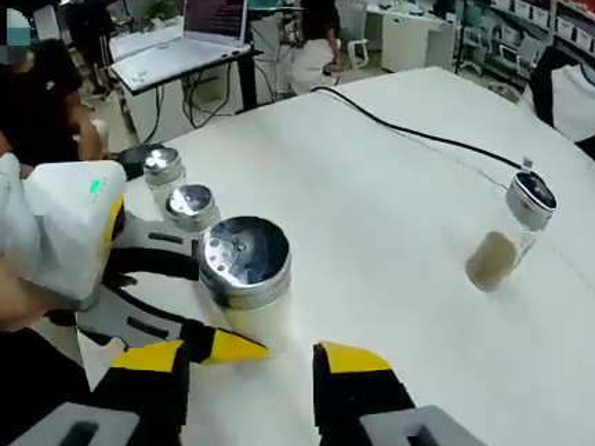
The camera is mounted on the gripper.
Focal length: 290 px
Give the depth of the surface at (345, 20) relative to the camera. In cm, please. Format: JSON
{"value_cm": 194.0}
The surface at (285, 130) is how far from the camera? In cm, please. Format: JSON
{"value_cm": 49.6}
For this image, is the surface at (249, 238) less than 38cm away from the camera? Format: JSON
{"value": true}
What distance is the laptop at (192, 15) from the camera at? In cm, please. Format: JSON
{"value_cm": 60.8}
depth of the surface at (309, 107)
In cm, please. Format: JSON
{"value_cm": 56.8}
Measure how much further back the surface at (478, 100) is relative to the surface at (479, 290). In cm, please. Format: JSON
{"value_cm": 40.6}
